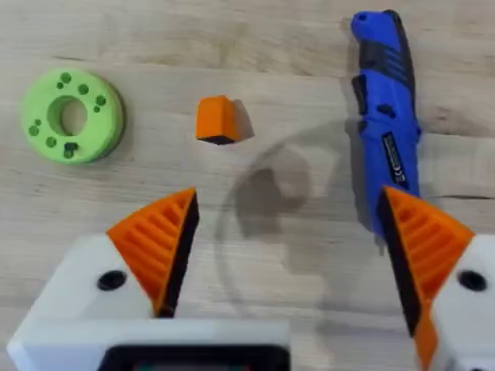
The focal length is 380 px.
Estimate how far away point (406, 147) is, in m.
0.324
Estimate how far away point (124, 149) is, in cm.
36.8
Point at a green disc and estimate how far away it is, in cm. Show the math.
Pixel: (68, 83)
Opposite edges: (22, 115), (123, 115)
Apparent size = 123 - 22 = 101 px
True size ≈ 9.1 cm
Depth = focal length * true size / apparent size = 380 * 9.1 / 101 = 34.2 cm
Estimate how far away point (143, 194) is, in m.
0.370
